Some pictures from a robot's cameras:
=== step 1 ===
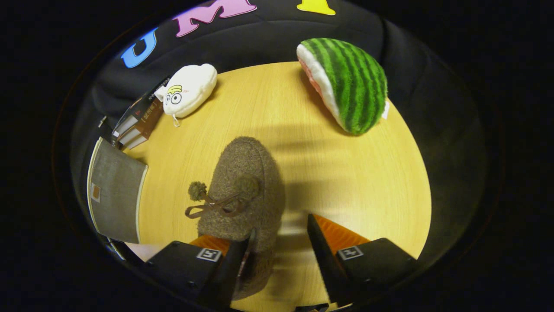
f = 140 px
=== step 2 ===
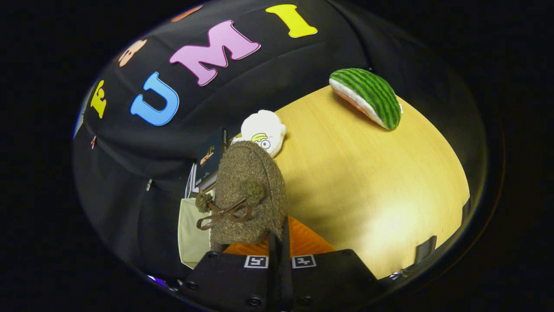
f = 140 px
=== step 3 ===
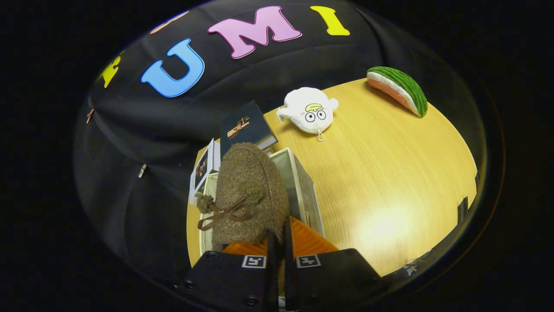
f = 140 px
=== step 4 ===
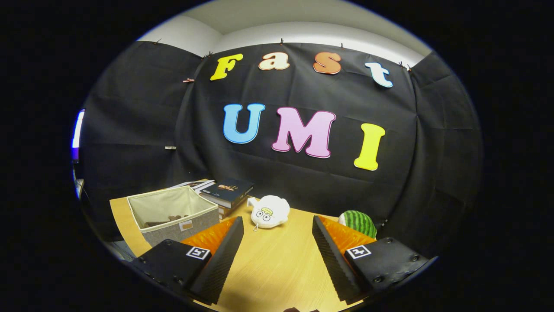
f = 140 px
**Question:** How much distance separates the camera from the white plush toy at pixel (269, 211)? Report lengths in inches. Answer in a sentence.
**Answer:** The depth is 20.8 in.

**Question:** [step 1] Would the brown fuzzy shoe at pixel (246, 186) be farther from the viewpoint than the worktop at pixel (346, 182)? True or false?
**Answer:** false

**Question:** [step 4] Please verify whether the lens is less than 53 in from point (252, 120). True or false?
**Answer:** true

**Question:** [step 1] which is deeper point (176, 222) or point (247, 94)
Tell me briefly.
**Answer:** Point (247, 94).

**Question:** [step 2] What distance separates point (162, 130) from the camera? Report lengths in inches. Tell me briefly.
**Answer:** 23.8 in or so.

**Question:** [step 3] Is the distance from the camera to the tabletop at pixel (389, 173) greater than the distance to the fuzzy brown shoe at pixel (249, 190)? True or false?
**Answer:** true

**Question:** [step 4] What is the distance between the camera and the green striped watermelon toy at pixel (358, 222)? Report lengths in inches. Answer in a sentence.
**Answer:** That's 15.7 in.

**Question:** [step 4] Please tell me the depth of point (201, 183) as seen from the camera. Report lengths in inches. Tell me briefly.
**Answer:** About 26.9 in from the camera.

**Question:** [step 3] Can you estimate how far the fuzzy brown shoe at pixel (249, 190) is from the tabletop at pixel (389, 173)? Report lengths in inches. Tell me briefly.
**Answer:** Looks like 13.1 in.

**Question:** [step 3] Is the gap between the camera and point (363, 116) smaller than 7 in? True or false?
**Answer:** false

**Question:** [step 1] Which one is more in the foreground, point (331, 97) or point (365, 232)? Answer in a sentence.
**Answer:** Point (365, 232) is in front.

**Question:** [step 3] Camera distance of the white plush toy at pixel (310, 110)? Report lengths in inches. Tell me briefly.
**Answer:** Close to 14.7 in.

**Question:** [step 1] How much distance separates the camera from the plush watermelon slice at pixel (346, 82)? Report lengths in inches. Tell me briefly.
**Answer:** 6.1 in from the camera.

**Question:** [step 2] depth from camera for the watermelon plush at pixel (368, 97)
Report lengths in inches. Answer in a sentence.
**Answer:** The depth is 10.8 in.

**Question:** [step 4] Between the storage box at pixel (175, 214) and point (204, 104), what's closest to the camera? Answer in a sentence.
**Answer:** The storage box at pixel (175, 214) is in front.

